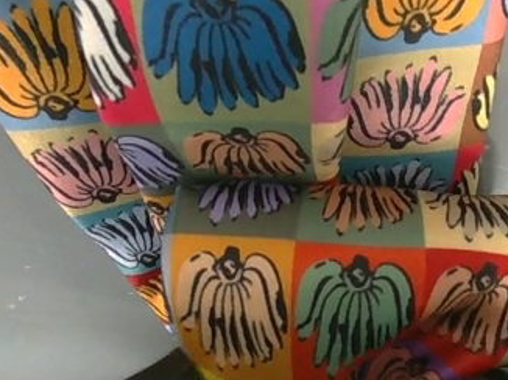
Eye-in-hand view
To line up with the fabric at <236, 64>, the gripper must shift left.
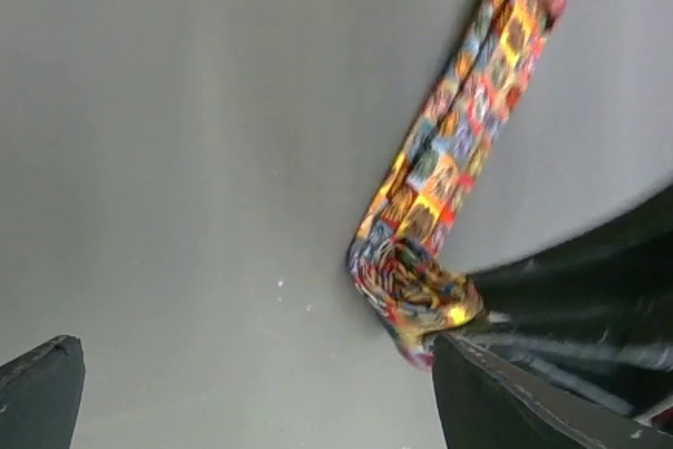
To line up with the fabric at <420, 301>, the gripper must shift right.
